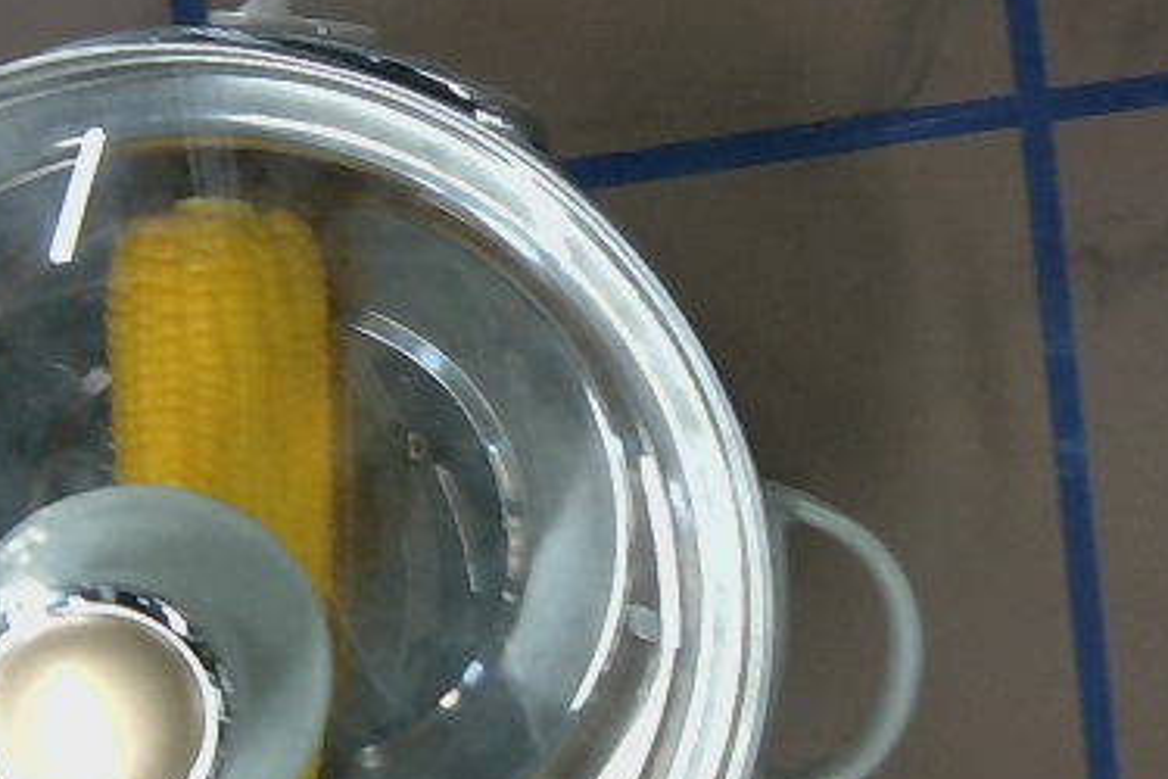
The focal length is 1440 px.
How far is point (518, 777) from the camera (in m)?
0.349
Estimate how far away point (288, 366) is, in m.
0.322
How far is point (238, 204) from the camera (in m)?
0.319
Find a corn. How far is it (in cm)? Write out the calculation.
Pixel: (219, 341)
Opposite edges: (113, 401), (331, 401)
Apparent size = 331 − 113 = 218 px
True size ≈ 4.7 cm
Distance from the camera = focal length × true size / apparent size = 1440 × 4.7 / 218 = 31.0 cm
